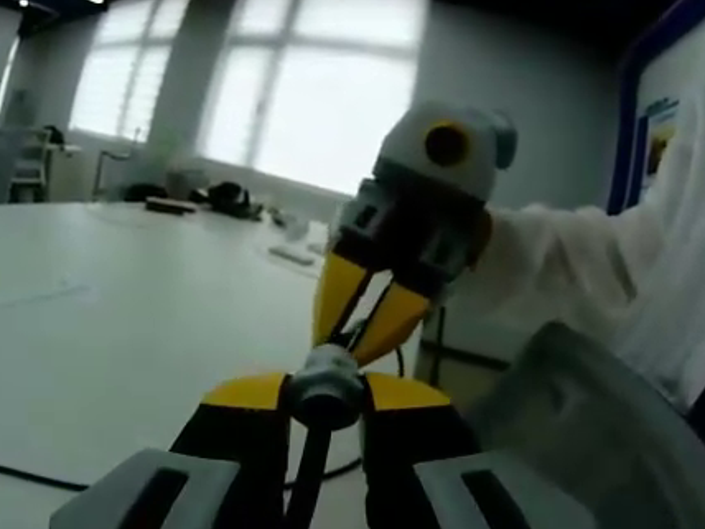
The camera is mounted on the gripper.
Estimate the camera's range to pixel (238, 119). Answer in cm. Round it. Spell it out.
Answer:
two hundred forty-three centimetres
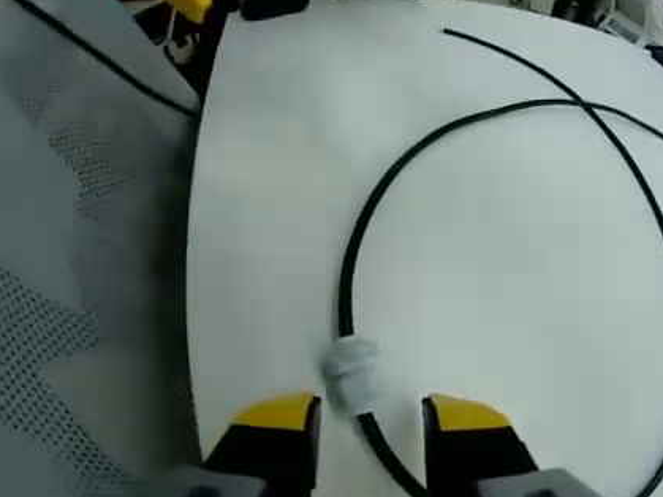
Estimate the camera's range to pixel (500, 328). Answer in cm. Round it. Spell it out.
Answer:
fifteen centimetres
